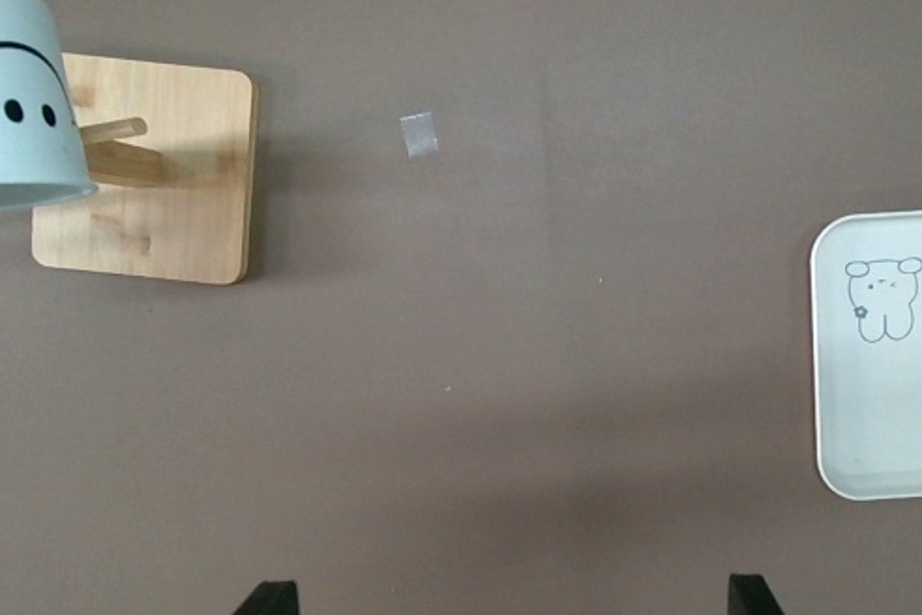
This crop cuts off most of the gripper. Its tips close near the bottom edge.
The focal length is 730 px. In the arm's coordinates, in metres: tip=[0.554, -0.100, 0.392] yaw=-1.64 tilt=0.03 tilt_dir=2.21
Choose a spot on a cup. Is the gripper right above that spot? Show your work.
Cup: at (6, 94)
Spot straight below the gripper: (564, 344)
Error right in the image ≈ -0.212 m
Error up in the image ≈ 0.141 m
Image right, in the arm's axes = (cos(yaw), sin(yaw)) = (cos(-1.64), sin(-1.64)) = (-0.069, -0.998)
Image up, in the arm's axes = (-sin(yaw), cos(yaw)) = (0.998, -0.069)
Move = error right × image right + error up × image up = -0.212 × (-0.069, -0.998) + 0.141 × (0.998, -0.069) = (0.155, 0.202) m
Goal = tip + move = (0.554, -0.100) + (0.155, 0.202) = (0.709, 0.102) m
Length of the move = √(0.155² + 0.202²) = 0.255 m
Lined up (within 0.02 m)? 0.255 ≥ 0.02, so no
